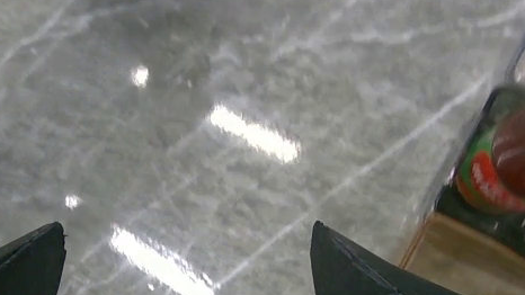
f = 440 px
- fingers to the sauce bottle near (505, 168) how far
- 16.9cm
